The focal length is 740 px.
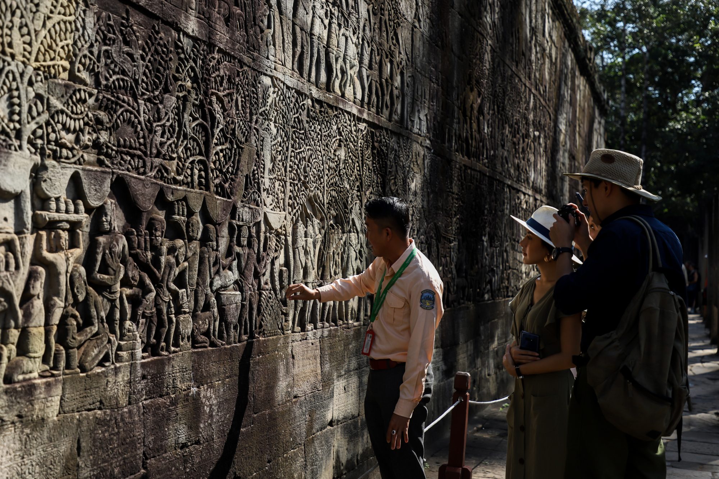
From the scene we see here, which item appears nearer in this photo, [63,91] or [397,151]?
[63,91]

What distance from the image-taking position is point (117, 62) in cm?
307

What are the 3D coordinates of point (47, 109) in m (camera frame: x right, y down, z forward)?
(-1.15, -0.48, 2.71)

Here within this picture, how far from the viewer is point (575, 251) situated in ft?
52.3

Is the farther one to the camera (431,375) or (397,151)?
(397,151)

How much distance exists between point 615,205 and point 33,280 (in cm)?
234

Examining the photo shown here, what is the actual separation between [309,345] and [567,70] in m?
12.0

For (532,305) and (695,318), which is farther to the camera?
(695,318)

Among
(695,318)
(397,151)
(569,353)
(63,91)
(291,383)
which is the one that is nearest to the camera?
(63,91)

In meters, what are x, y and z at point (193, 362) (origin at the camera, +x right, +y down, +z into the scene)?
(-0.81, 0.60, 3.62)

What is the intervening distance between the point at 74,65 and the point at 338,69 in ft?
8.47

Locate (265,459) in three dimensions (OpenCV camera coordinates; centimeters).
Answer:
(-54, 126, 423)

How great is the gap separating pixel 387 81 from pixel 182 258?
309cm

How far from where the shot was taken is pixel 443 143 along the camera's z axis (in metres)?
7.55

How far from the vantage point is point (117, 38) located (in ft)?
10.1

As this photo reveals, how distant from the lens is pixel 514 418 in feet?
12.0

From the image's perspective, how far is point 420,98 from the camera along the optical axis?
6.86 meters

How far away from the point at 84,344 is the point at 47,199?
59 cm

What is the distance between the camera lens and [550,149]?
13.8m

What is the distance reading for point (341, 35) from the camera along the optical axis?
17.3 feet

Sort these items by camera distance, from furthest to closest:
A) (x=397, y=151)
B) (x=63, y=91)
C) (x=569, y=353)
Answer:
(x=397, y=151) → (x=569, y=353) → (x=63, y=91)

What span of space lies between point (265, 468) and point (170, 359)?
115cm

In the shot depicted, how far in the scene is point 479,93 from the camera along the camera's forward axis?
29.1 feet
